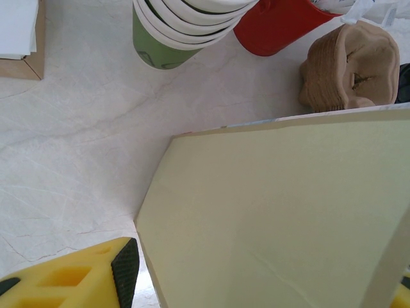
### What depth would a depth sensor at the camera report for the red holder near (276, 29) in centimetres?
About 28.0 centimeters from the camera.

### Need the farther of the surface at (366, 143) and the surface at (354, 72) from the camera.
The farther one is the surface at (354, 72).

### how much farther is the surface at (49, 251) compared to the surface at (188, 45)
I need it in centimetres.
Looks like 6.0 centimeters.

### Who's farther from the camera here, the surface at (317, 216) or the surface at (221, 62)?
The surface at (221, 62) is more distant.

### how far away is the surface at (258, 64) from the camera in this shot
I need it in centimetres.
34.4 centimeters, roughly.

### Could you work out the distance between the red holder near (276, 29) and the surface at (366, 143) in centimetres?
About 26.1 centimeters.

